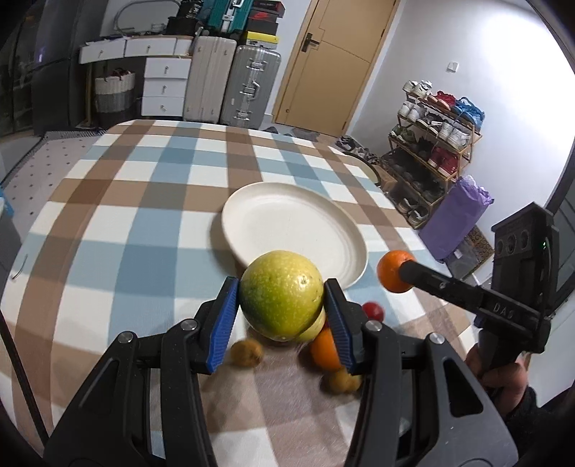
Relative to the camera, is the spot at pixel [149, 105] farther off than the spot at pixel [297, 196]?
Yes.

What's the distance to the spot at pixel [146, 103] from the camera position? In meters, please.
About 1.43 m.

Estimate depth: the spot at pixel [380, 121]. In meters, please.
About 2.27 m.

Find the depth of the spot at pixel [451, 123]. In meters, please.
About 1.25 m.

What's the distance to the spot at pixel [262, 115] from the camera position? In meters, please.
About 1.70 m.

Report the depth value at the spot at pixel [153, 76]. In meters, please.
About 1.28 m.

